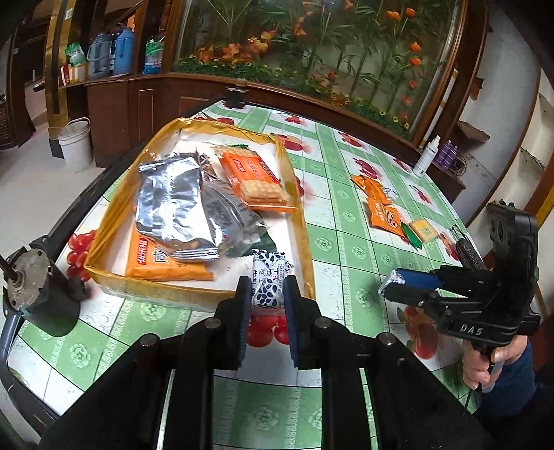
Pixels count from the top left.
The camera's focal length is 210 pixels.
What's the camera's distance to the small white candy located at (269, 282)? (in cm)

~11.9cm

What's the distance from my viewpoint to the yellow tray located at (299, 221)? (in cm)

~22.5cm

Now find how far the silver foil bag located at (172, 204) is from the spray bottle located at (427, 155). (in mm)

~785mm

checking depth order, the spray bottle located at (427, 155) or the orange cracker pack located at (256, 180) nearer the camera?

The orange cracker pack

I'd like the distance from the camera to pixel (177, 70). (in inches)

~40.2in

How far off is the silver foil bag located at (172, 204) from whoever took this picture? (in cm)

~16.1cm

